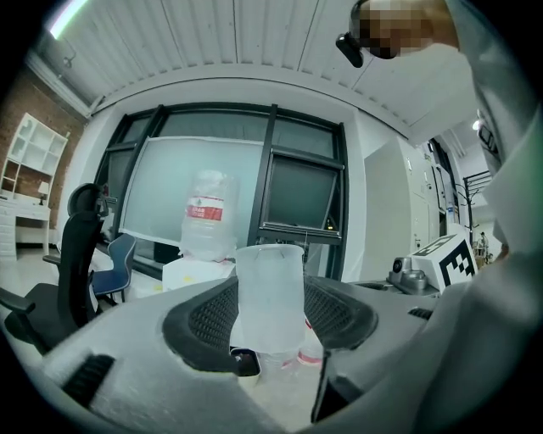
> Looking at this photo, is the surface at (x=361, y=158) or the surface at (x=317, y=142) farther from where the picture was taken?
The surface at (x=317, y=142).
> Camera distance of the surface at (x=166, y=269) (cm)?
Approximately 44.9 cm.
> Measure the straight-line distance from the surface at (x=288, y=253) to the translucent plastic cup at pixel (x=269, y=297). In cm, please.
Approximately 3.6 cm.
